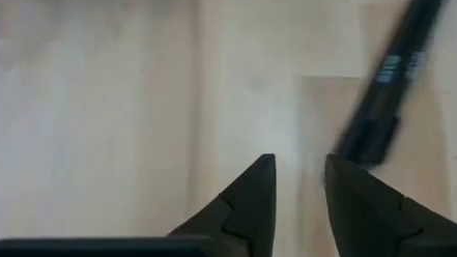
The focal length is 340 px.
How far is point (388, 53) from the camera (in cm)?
19.7
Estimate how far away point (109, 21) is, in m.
0.192
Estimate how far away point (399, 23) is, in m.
0.207
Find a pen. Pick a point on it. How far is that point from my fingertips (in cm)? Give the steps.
Where the fingertips would meet: at (302, 169), depth ≈ 11.0 cm
Pen: at (392, 76), depth ≈ 19.3 cm
Forward = object depth - fingertip depth = 19.3 - 11.0 = 8.3 cm
Right of the fingertips ≈ 6.0 cm
Down from the fingertips ≈ -3.9 cm
Distance = sqrt(forward^2 + right^2 + down^2) = sqrt(8.3^2 + 6.0^2 + (-3.9)^2) = 11.0 cm
